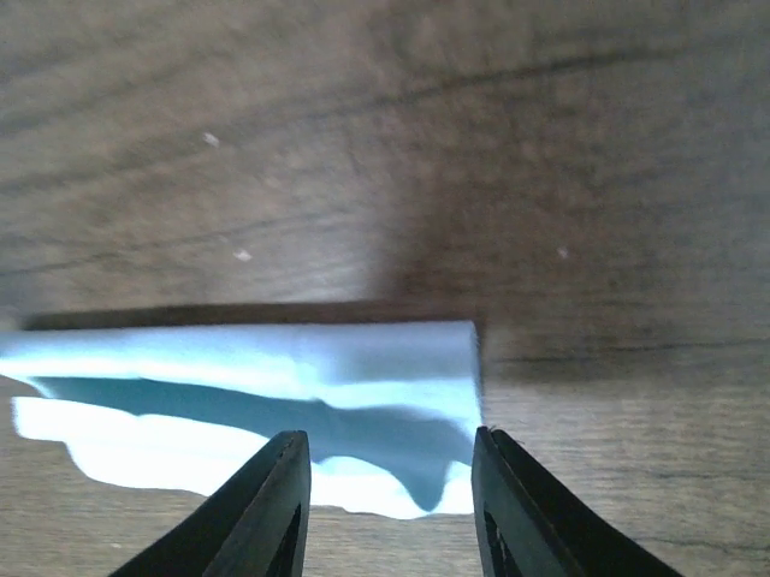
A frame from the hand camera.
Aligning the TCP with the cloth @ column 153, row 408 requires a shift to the left.
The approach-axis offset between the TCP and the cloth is 3.6 cm.
